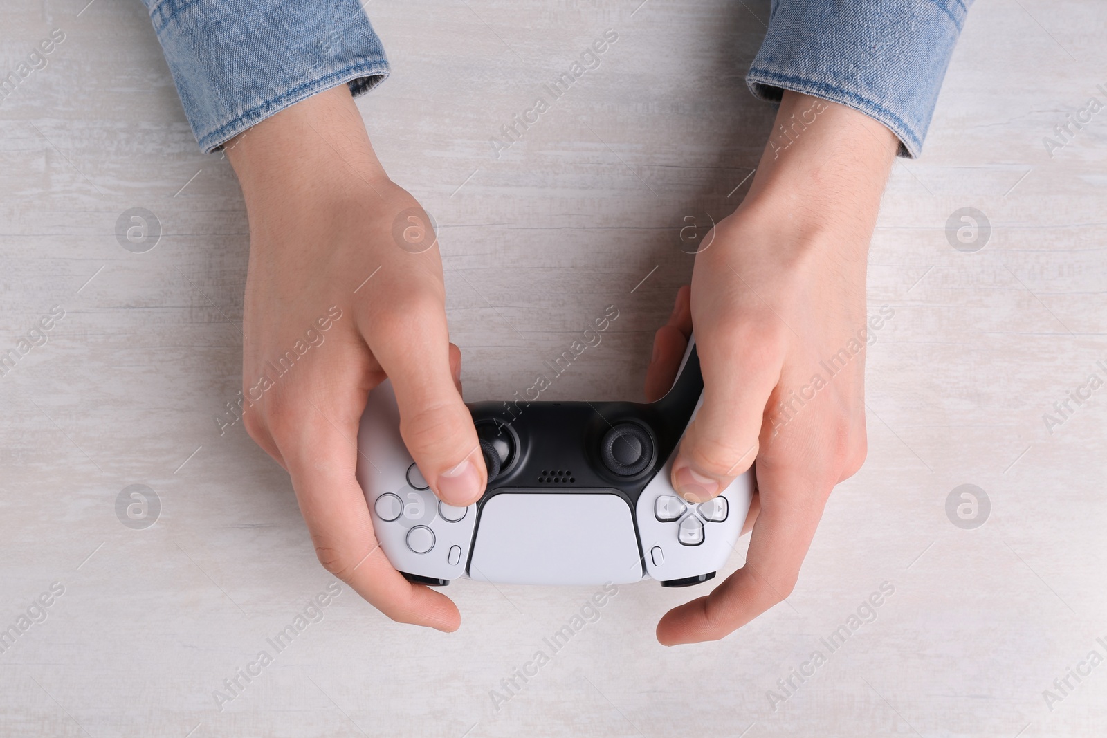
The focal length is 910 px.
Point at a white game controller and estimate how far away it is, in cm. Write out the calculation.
Location: (553, 494)
Edge pixels: (361, 487), (750, 497)
Apparent size = sqrt((750 - 361)**2 + (497 - 487)**2) = 389 px
True size ~ 15.7 cm
Distance from the camera = focal length * true size / apparent size = 910 * 15.7 / 389 = 36.7 cm
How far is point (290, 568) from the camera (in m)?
0.425
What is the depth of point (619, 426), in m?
0.363
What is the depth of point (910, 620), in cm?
42.9
